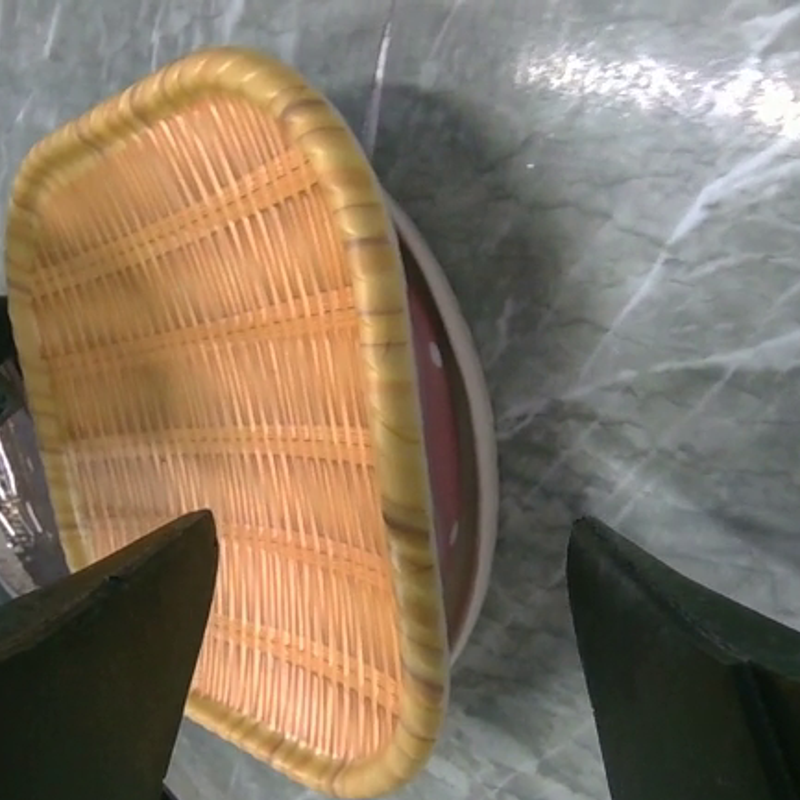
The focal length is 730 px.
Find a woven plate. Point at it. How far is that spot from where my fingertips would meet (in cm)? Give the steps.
Where the fingertips would meet: pixel (387, 530), depth ≈ 14.9 cm
Woven plate: pixel (207, 300), depth ≈ 21.2 cm
Ahead = object depth - fingertip depth = 21.2 - 14.9 = 6.3 cm
Right of the fingertips ≈ -5.5 cm
Down from the fingertips ≈ -5.9 cm
Total distance = √(ahead² + right² + down²) = √(6.3² + (-5.5)² + (-5.9)²) = 10.2 cm
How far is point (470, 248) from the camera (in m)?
0.183
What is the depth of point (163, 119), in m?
0.186
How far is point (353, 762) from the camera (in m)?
0.195
